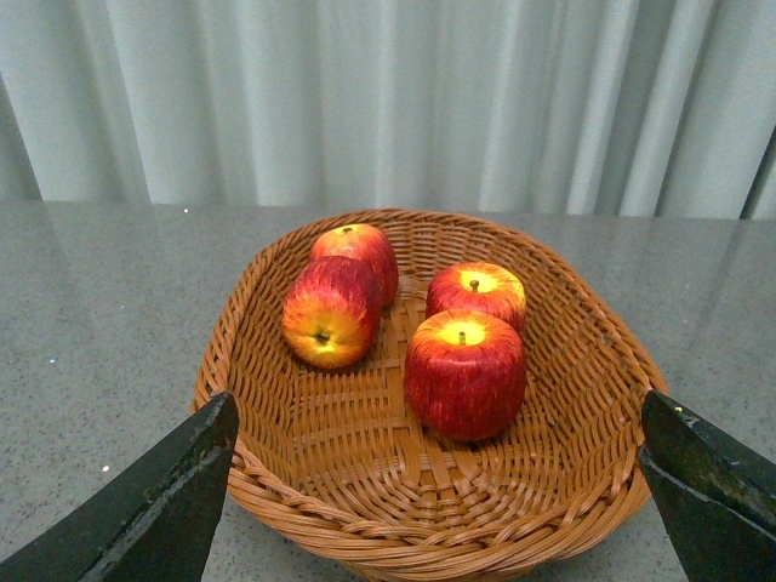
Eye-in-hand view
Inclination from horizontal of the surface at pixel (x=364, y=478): 2 deg
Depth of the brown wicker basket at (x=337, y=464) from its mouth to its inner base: 56 millimetres
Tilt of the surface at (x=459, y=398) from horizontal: 82 deg
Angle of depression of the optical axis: 28 deg
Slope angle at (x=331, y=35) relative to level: 87 deg
